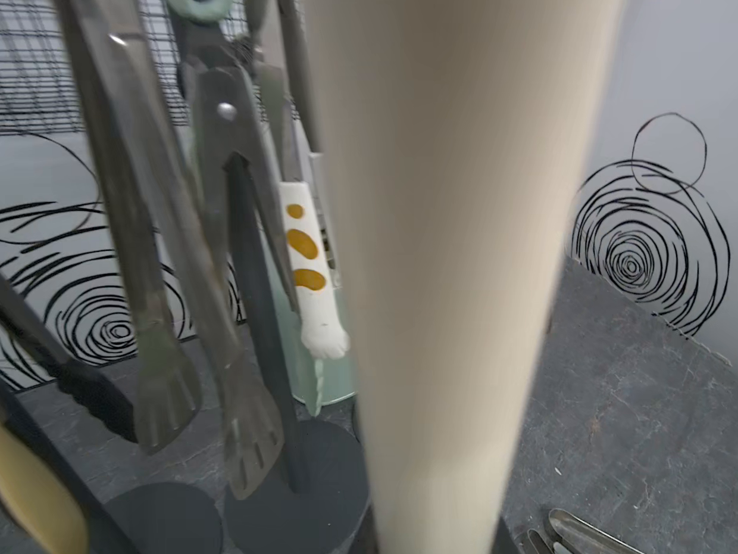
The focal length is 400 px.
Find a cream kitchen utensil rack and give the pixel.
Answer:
(450, 236)

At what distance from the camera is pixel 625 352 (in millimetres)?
540

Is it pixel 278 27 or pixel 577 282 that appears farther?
pixel 577 282

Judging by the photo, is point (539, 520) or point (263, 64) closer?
point (263, 64)

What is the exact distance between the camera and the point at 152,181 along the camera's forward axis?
16.7 cm

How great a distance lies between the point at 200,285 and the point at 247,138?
6.3 cm

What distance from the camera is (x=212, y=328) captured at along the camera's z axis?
0.199m

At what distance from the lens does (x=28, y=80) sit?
1.401 ft

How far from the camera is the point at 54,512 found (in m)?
0.204

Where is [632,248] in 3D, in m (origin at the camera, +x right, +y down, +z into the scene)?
(0.483, -0.050, 0.668)

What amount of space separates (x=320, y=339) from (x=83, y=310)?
17.85 inches

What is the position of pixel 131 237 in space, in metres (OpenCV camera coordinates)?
(-0.099, -0.015, 0.190)

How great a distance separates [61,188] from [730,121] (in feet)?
2.731

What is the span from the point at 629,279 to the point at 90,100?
31.12 inches

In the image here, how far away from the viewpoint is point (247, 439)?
0.231 metres

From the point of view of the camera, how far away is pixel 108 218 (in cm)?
18.3

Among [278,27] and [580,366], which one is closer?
[278,27]

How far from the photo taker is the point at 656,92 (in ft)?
1.885
